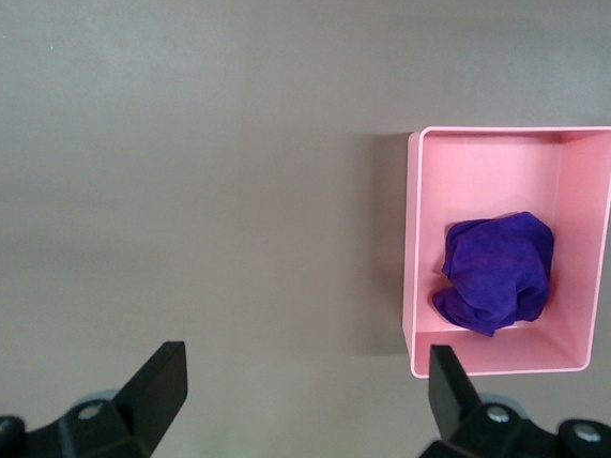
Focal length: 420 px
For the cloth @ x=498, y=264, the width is 0.15 metres.
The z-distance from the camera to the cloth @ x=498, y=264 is 0.57 metres.
